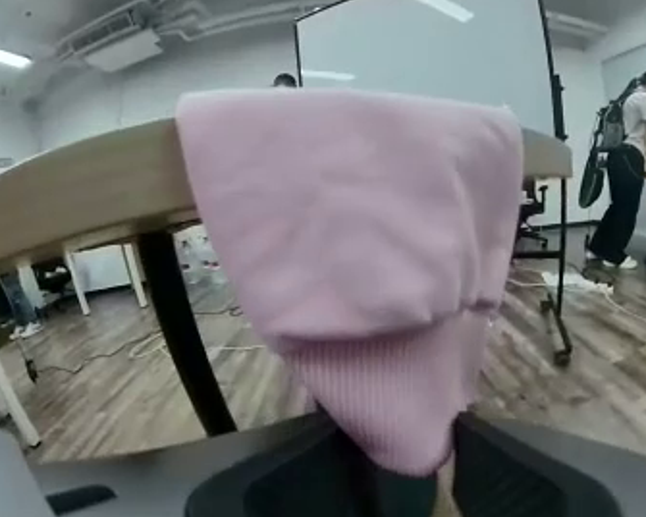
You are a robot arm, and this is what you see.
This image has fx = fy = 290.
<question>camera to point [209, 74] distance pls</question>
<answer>Estimated at 130.5 in.</answer>
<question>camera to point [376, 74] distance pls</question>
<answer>Estimated at 47.8 in.</answer>
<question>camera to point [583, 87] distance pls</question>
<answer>Estimated at 99.5 in.</answer>
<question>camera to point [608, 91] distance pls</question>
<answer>Estimated at 90.1 in.</answer>
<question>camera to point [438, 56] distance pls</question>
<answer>Estimated at 41.0 in.</answer>
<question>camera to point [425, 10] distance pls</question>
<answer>Estimated at 39.8 in.</answer>
